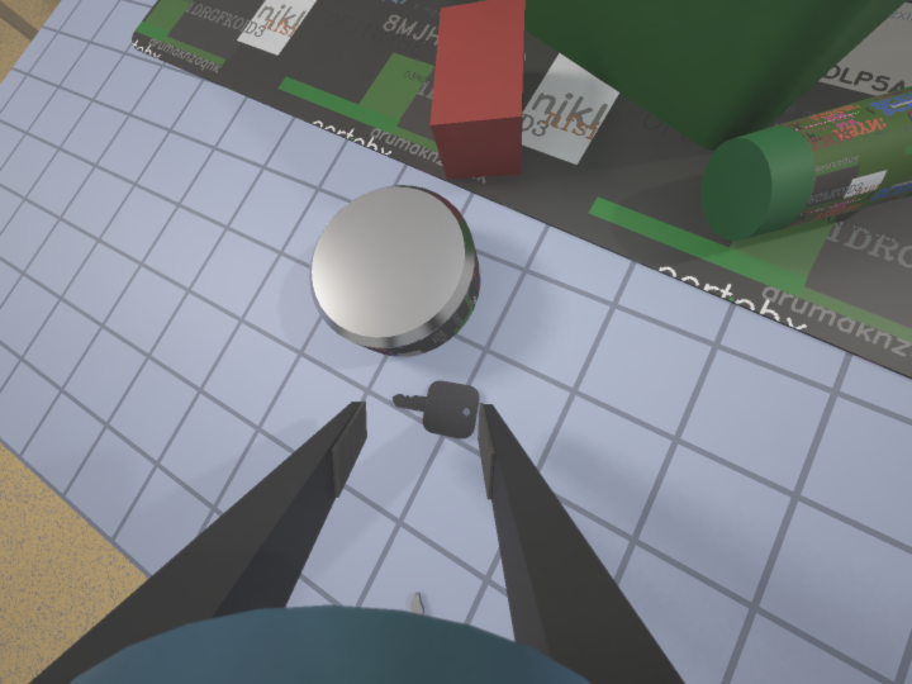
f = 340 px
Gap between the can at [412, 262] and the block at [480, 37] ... 2.7 cm
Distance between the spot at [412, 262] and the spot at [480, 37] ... 12.1 cm
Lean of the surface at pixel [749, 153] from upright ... 0 degrees
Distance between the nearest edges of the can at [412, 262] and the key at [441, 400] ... 1.6 cm
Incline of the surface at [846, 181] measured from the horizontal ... 47 degrees
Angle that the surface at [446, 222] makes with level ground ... 0 degrees
